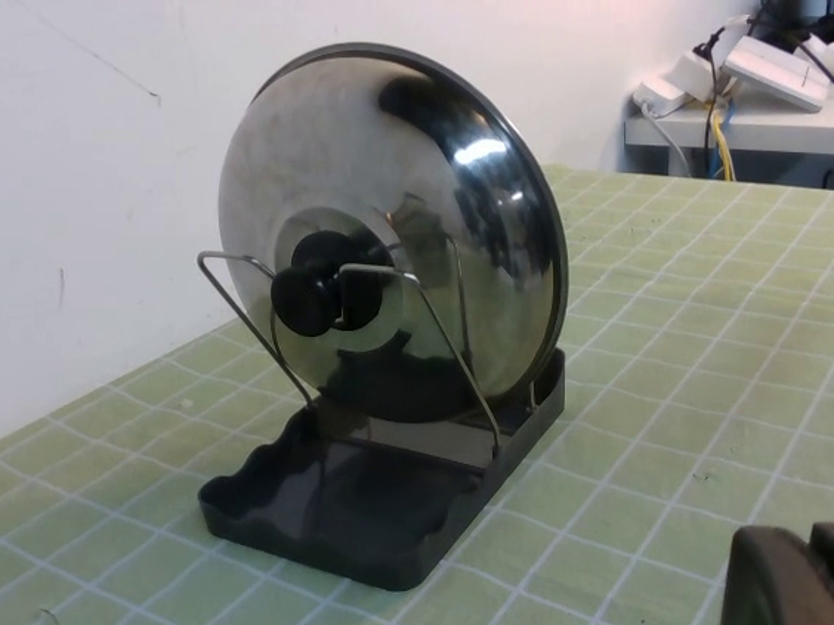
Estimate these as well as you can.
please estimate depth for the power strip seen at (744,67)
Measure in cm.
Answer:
Estimated at 123.0 cm.
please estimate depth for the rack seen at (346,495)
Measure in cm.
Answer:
Estimated at 51.3 cm.
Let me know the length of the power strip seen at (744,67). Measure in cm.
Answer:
Roughly 14.6 cm.
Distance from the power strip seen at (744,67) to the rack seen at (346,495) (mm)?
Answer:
About 984 mm apart.
